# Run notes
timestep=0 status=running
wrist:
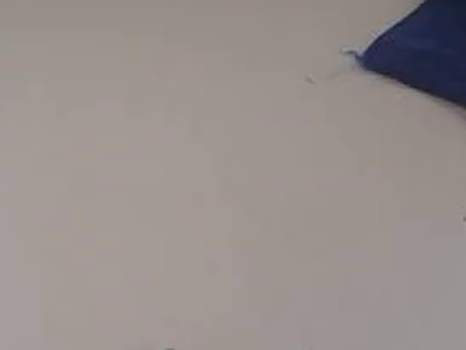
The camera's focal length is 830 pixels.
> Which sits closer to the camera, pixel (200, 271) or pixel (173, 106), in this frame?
Pixel (200, 271).
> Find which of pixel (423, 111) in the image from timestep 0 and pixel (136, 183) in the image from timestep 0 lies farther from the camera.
Pixel (423, 111) in the image from timestep 0.
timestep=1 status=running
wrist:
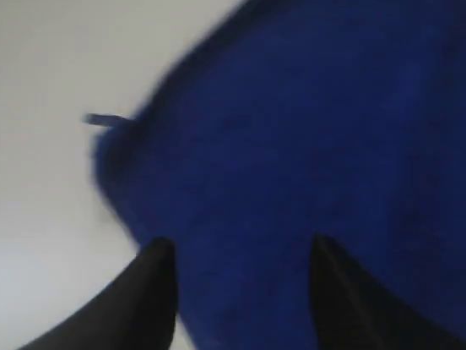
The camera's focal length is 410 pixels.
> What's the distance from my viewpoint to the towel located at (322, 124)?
18.5 cm.
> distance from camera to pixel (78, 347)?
6.8 cm.
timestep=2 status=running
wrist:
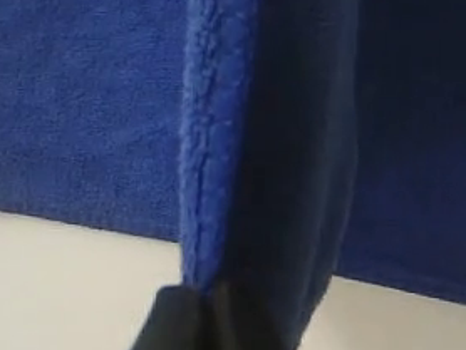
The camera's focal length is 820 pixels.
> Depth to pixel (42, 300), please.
33.1 cm.
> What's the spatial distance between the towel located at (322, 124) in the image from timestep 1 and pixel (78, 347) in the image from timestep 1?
14.3 cm.
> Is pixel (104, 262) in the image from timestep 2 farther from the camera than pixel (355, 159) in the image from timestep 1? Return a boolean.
True
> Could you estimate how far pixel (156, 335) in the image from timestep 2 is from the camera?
10.0 cm.
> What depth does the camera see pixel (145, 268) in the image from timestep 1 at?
9.5 cm.
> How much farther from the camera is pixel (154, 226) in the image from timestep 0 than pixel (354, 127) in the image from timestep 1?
13.8 cm.
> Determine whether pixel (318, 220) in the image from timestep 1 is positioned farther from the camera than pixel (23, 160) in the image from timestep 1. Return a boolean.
False
